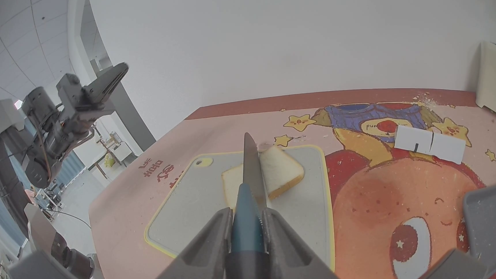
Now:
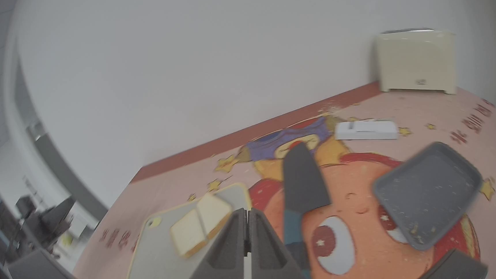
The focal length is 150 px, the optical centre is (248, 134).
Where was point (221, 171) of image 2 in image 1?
[292, 129]
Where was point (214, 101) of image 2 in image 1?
[297, 51]
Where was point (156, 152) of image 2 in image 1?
[218, 95]
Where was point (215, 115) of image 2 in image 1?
[294, 68]
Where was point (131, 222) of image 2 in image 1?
[178, 157]
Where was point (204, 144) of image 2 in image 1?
[272, 97]
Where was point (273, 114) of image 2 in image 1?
[361, 85]
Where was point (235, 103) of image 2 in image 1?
[321, 60]
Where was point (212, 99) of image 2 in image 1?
[296, 49]
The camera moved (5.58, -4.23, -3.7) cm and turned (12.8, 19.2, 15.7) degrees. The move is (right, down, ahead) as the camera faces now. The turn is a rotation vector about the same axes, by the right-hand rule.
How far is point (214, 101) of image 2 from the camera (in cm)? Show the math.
Match in image 1: (297, 51)
Lens distortion: too large to triangulate
Depth ≈ 46.8 cm
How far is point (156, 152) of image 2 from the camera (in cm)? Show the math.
Match in image 1: (218, 95)
Lens distortion: too large to triangulate
Depth ≈ 62.0 cm
